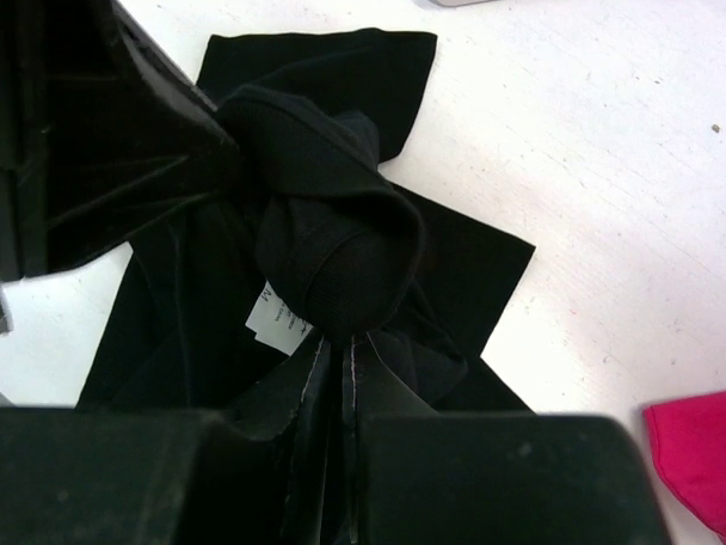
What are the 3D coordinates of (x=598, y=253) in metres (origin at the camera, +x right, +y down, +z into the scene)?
(0.172, -0.013, 0.340)

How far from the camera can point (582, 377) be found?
0.327m

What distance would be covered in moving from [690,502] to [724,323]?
13.3 centimetres

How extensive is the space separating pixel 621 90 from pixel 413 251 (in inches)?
12.70

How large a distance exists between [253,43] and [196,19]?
5.2 cm

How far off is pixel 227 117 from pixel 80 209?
0.059 m

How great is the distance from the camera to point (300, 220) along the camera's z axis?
0.138 m

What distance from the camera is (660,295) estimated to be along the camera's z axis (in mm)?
336

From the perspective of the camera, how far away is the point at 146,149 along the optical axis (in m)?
0.123

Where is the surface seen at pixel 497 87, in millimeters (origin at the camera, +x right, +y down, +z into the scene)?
(103, -142, 360)

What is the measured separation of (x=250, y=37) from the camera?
366 mm

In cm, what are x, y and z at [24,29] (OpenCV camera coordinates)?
(-5.2, -3.7, 7.2)

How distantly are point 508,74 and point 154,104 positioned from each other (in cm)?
32.1

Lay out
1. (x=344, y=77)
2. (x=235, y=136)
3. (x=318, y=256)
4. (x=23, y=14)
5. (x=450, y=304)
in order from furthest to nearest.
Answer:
(x=344, y=77) → (x=450, y=304) → (x=235, y=136) → (x=318, y=256) → (x=23, y=14)

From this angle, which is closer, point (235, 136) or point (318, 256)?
point (318, 256)

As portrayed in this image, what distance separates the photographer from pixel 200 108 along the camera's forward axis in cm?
14.0

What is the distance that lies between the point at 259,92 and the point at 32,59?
0.085 metres

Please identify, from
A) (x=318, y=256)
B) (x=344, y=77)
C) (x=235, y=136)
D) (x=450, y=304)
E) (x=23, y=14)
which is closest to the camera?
(x=23, y=14)

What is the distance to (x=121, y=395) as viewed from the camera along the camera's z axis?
0.304m

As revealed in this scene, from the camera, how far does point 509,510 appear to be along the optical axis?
1.18 inches

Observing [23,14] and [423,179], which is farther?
[423,179]

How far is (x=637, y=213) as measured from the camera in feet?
1.132

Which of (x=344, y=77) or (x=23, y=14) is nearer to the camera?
(x=23, y=14)
